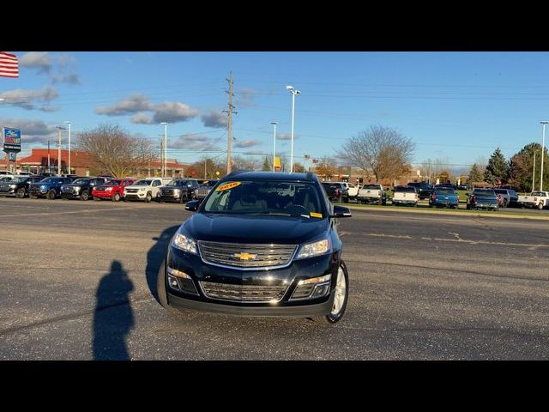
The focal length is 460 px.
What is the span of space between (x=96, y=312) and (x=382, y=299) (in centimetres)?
371

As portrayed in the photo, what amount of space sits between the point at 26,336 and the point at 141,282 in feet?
8.00

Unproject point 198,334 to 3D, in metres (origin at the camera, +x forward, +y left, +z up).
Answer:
(4.67, 0.78, -1.31)

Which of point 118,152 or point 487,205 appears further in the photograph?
point 118,152

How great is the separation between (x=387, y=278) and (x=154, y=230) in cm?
841

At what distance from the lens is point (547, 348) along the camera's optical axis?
4.55 metres

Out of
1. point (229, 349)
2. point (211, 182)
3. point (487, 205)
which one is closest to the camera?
point (229, 349)

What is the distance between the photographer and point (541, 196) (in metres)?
41.3

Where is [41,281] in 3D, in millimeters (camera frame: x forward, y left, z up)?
(6922, 3527, -1150)

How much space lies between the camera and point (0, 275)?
7359mm

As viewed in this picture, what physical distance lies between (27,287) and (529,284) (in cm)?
786

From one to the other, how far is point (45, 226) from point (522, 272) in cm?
1339

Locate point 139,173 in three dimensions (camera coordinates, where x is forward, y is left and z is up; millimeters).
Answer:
(79938, 23626, 5625)

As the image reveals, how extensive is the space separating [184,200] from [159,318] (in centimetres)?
2849

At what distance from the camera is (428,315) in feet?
18.5

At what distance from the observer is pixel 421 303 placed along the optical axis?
619 centimetres

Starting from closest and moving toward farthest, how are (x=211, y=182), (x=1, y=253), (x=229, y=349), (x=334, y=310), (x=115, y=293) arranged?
(x=229, y=349) → (x=334, y=310) → (x=115, y=293) → (x=1, y=253) → (x=211, y=182)

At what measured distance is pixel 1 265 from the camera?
26.7ft

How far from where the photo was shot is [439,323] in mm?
5316

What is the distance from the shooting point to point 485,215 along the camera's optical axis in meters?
26.3

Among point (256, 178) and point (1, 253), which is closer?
point (256, 178)

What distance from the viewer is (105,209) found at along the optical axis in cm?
2291

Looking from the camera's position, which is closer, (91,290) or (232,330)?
(232,330)
